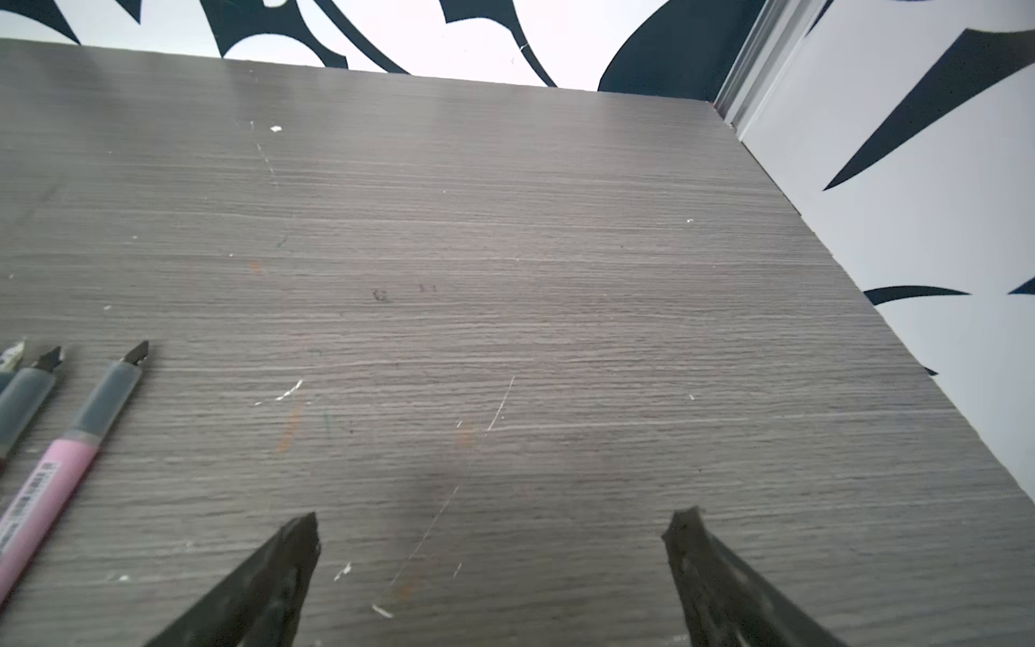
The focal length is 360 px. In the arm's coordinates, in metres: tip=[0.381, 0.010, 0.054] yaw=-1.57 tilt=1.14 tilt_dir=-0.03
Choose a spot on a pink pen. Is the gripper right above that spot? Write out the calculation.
Pink pen: at (95, 423)
Going straight down, the gripper lands at: (485, 562)
Offset right in the image ≈ -0.148 m
Offset up in the image ≈ 0.040 m
Image right, in the arm's axes = (cos(yaw), sin(yaw)) = (cos(-1.57), sin(-1.57)) = (0.001, -1.000)
Image up, in the arm's axes = (-sin(yaw), cos(yaw)) = (1.000, 0.001)
Move = offset right · image right + offset up · image up = -0.148 · (0.001, -1.000) + 0.040 · (1.000, 0.001) = (0.040, 0.148) m
New position = tip + move = (0.381, 0.010) + (0.040, 0.148) = (0.421, 0.158) m
Distance to move = √(0.040² + 0.148²) = 0.153 m
Lined up (within 0.02 m)? 0.153 ≥ 0.02, so no
